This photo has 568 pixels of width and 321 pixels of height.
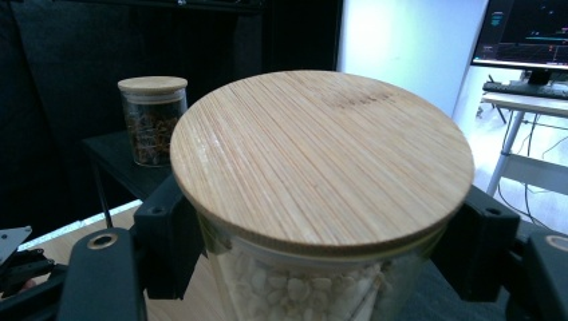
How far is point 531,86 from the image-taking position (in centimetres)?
138.5

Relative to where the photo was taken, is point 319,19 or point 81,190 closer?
point 81,190

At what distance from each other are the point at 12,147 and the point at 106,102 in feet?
1.106

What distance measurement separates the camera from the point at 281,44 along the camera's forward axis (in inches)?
60.61

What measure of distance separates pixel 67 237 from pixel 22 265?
0.566 feet

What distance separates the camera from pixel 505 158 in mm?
1528

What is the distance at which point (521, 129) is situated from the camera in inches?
59.91

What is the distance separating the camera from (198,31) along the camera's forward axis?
1.352 metres

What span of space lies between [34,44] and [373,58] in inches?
61.68

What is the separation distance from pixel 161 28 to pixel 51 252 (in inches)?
40.30

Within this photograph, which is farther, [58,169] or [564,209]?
[564,209]

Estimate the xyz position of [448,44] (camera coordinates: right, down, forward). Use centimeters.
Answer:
(83.9, -58.6, 146.9)

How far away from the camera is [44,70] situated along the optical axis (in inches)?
39.25

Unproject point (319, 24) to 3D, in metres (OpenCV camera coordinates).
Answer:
(0.191, -0.709, 1.520)

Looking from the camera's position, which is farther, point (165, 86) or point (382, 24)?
point (382, 24)

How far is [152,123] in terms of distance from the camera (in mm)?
293

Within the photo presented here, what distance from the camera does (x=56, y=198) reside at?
3.766 feet
